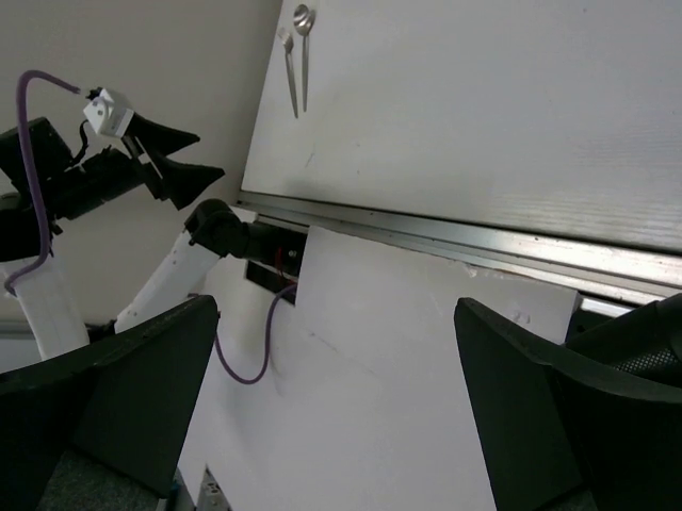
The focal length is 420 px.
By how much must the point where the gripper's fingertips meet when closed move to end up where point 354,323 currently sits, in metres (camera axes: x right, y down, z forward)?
(0.011, 0.071, 0.384)

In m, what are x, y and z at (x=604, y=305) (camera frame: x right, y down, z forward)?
(0.191, 0.040, 0.311)

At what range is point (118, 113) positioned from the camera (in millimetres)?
492

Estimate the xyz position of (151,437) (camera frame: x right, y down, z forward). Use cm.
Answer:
(-4.9, 4.6, 10.3)

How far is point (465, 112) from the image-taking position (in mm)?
445

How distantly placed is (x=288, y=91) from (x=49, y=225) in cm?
46.8

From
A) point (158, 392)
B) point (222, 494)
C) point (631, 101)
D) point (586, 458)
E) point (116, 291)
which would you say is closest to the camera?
point (586, 458)

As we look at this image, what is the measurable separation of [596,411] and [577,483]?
0.052 feet

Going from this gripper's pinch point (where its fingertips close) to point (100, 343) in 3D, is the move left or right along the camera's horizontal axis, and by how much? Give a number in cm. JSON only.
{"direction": "left", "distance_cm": 5.4}

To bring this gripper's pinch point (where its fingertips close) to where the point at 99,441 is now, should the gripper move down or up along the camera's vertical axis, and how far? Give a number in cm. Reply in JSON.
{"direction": "down", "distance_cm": 1.8}

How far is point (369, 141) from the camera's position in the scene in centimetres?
57.1

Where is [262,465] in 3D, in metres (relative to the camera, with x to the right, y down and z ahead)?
(-0.140, 0.341, 0.663)

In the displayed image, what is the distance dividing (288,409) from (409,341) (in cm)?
27.3

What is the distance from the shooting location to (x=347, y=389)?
52.7 centimetres

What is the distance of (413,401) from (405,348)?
56mm

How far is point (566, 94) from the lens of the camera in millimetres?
358

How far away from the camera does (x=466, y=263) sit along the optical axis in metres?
0.412

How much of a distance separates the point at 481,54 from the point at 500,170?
5.28 inches

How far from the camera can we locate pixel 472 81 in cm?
44.1

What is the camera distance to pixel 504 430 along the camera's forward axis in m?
0.103

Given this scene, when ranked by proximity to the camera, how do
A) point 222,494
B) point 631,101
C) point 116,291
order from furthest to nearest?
point 116,291
point 222,494
point 631,101

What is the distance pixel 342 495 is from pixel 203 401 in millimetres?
497

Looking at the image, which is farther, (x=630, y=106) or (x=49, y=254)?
(x=49, y=254)

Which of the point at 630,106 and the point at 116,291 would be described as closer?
the point at 630,106

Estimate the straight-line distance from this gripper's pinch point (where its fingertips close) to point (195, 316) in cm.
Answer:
4.6

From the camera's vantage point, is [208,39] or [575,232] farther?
[208,39]

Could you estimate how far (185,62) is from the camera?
0.860 meters
